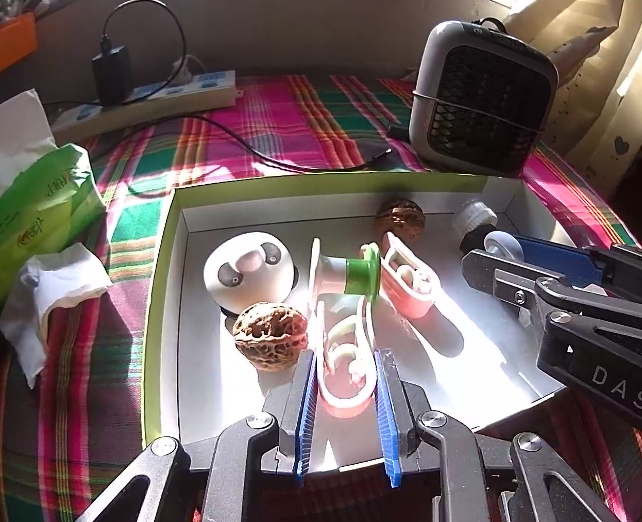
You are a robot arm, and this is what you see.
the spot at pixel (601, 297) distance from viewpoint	0.075 m
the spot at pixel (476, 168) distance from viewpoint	0.241 m
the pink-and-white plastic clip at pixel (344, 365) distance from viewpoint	0.113 m
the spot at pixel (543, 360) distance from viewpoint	0.073 m
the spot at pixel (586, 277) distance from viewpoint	0.111 m
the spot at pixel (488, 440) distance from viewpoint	0.066 m
